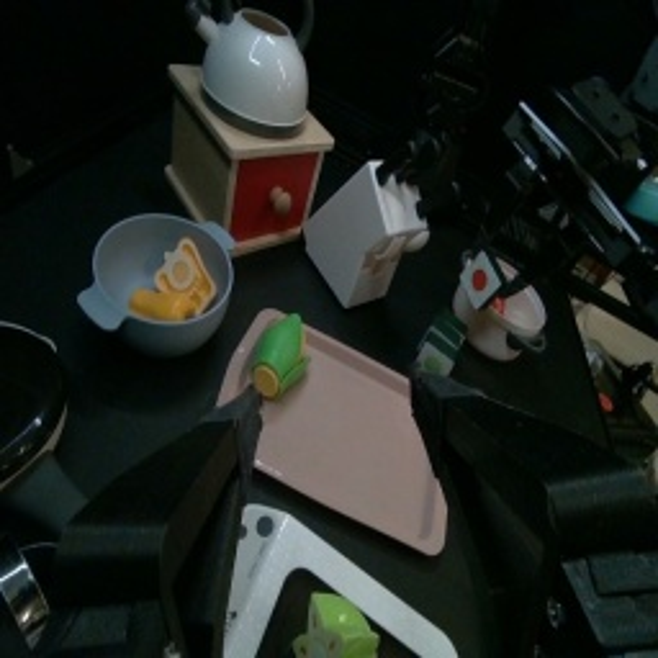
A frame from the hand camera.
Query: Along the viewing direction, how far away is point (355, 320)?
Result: 20.8 in
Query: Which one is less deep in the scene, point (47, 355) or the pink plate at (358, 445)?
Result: point (47, 355)
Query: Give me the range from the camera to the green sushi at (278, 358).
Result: 15.6 in
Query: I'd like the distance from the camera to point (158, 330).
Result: 14.2 in
